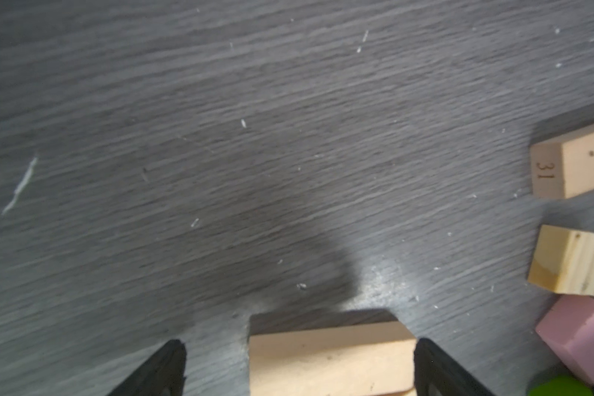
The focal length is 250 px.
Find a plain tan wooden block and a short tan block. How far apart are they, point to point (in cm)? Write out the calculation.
Plain tan wooden block: pixel (313, 367), depth: about 10.5 cm
Short tan block: pixel (573, 254), depth: about 12.0 cm
Gap across the image: about 13.3 cm
Depth gap = 12.0 - 10.5 = 1.5 cm
Total distance = sqrt(gap across the image^2 + depth gap^2) = sqrt(13.3^2 + 1.5^2) = 13.4 cm
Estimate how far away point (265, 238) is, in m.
0.108
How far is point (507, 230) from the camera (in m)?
0.128
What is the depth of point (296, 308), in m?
0.115
